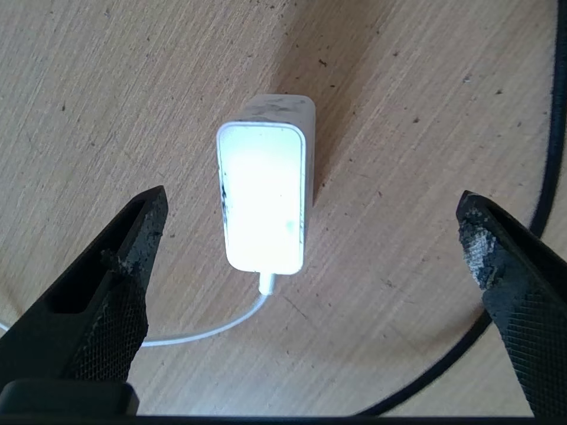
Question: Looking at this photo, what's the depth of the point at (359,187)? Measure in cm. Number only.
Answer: 16.7

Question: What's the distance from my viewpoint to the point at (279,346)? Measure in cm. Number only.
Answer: 19.0

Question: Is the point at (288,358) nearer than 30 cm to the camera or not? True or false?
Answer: True

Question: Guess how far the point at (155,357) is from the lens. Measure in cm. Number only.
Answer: 20.1

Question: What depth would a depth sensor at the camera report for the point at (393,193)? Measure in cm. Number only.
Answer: 16.6

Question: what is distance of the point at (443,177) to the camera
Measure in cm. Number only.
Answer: 16.1

